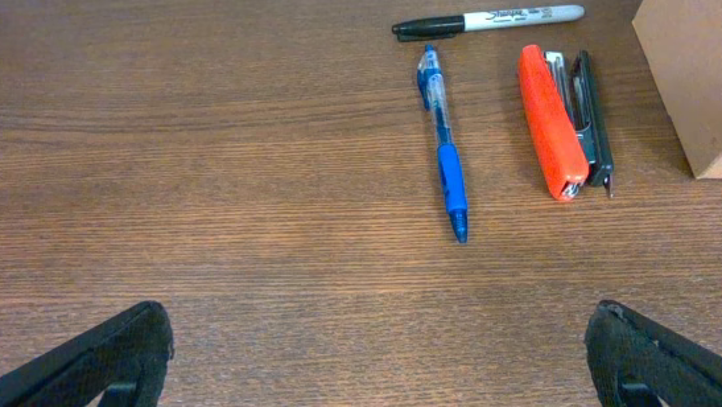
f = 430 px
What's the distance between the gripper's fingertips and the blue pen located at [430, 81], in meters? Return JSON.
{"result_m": 0.200}
